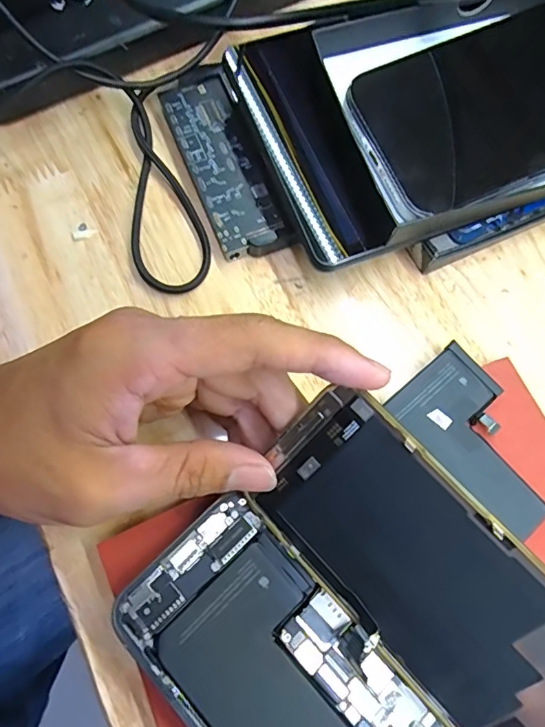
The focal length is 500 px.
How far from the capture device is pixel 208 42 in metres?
0.262

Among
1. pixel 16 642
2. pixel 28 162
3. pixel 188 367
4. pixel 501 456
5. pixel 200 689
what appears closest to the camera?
pixel 188 367

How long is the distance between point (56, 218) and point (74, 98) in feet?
0.235

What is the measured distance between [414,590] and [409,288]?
0.442 ft

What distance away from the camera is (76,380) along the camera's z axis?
0.490ft

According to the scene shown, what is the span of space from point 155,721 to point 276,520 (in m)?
0.086

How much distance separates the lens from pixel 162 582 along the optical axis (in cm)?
18.7

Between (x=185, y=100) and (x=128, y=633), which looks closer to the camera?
(x=128, y=633)

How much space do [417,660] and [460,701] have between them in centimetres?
1.8

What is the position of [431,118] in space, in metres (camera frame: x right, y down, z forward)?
(0.082, -0.126, 0.256)

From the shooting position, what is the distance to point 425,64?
0.232 meters

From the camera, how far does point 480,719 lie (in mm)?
168

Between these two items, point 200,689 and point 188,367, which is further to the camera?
point 200,689

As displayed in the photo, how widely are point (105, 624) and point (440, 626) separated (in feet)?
0.417

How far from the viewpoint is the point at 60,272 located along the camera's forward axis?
240 millimetres

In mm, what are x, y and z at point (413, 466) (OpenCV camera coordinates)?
(45, 33, 161)

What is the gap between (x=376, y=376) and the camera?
0.521ft

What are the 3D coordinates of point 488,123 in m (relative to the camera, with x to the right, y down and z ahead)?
(0.116, -0.129, 0.267)

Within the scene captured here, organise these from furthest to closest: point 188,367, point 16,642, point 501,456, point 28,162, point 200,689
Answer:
1. point 16,642
2. point 28,162
3. point 501,456
4. point 200,689
5. point 188,367

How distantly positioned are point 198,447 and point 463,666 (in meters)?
0.116

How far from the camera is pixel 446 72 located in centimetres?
24.1

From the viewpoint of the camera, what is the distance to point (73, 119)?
26.3 centimetres
